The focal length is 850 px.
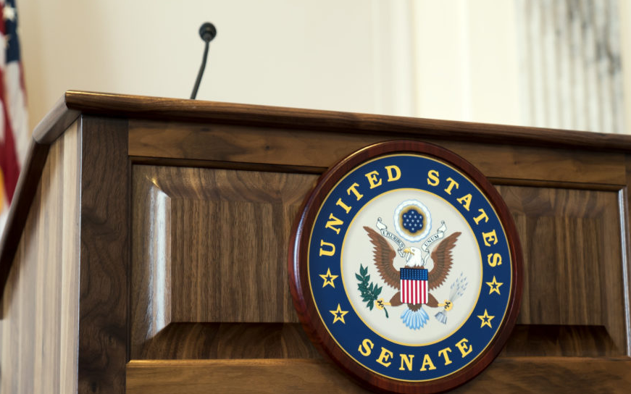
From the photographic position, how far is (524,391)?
4.17 ft

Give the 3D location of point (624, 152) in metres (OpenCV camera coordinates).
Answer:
(0.53, -0.08, 1.44)

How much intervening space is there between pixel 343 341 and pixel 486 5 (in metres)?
2.48

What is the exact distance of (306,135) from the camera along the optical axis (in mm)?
1223

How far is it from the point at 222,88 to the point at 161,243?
6.59 feet

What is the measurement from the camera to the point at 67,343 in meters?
1.12

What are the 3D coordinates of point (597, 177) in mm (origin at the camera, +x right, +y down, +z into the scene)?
(473, -33, 1418)

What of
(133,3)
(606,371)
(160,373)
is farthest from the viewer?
(133,3)

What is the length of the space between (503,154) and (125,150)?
0.59 metres

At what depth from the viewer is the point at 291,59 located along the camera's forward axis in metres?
3.22

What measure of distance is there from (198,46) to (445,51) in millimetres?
994

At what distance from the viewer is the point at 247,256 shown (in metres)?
1.17

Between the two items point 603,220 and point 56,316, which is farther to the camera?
point 603,220

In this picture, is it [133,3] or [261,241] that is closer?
[261,241]

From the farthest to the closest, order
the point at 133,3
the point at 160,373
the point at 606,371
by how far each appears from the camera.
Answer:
1. the point at 133,3
2. the point at 606,371
3. the point at 160,373

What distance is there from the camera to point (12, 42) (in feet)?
8.84

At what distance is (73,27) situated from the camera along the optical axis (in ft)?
9.67

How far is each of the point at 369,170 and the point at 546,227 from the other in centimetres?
33

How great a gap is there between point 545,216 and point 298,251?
45 cm

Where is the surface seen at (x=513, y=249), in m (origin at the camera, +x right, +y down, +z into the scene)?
(0.30, 0.08, 1.28)

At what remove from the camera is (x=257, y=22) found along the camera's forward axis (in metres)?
3.19

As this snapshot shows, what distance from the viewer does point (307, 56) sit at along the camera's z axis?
128 inches
